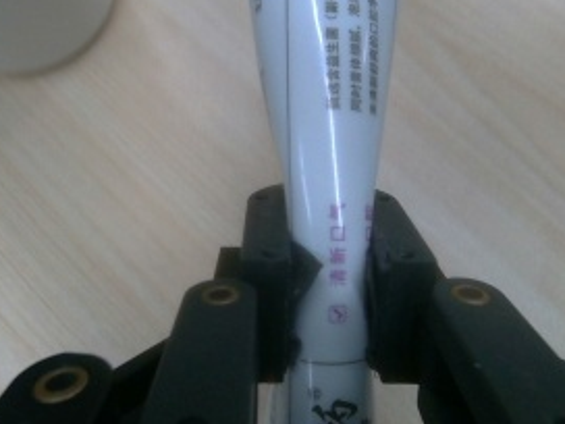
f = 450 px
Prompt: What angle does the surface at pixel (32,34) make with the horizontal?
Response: 89°

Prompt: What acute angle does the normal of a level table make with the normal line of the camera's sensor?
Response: 10°

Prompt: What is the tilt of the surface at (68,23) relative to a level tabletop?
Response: 89°

